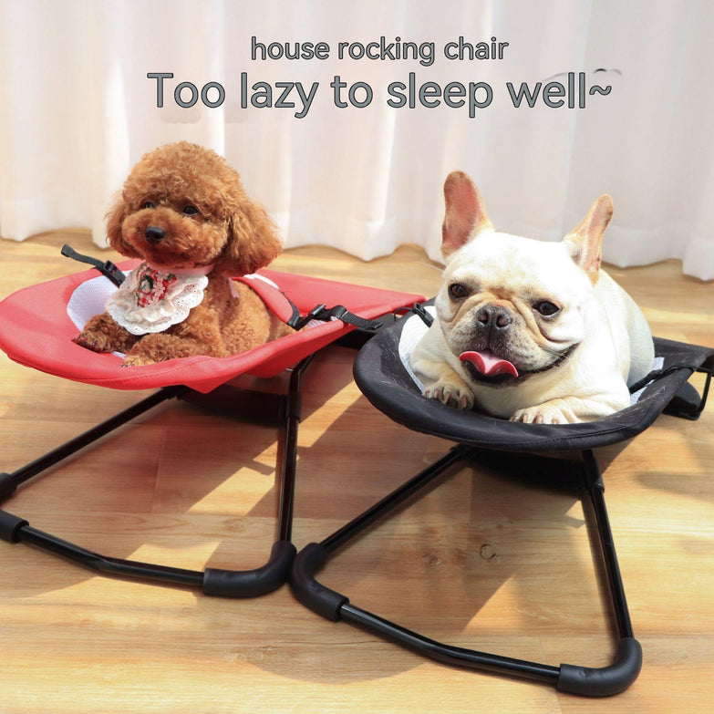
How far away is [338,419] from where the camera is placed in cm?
178

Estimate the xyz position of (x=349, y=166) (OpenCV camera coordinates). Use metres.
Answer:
(-0.02, -0.58, 2.58)

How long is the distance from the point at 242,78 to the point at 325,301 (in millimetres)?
971

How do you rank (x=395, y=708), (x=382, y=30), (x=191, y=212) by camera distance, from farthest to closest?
(x=382, y=30) > (x=191, y=212) > (x=395, y=708)

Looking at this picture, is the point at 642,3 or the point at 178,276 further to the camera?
the point at 642,3

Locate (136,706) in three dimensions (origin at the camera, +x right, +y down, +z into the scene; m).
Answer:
(-0.29, 0.46, 1.11)

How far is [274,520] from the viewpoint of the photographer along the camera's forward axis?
147cm

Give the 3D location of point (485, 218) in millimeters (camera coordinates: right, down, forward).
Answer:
(202, -218, 1339)

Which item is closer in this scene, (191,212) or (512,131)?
(191,212)

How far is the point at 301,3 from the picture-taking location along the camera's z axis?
2361mm

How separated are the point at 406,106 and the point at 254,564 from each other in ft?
5.34

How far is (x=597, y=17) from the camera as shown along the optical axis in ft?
7.99

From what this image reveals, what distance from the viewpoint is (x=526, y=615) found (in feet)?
4.29

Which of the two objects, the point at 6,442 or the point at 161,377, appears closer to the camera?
the point at 161,377

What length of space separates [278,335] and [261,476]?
0.30 meters

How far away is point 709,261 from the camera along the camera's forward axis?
8.35 feet

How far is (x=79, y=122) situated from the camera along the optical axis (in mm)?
2521

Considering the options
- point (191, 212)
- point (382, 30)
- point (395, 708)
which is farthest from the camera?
point (382, 30)

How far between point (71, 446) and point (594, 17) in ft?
6.17

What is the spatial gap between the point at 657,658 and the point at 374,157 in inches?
65.9

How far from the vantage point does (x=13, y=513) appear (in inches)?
55.8

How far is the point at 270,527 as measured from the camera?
56.9 inches

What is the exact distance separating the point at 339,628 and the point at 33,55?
1.91 meters
